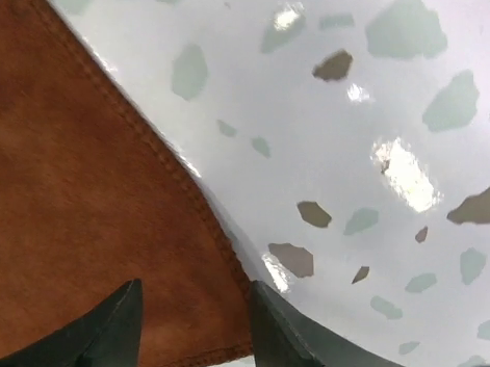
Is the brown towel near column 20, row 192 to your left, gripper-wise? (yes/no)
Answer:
Yes
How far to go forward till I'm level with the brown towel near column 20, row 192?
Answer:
That'd be 48 mm.
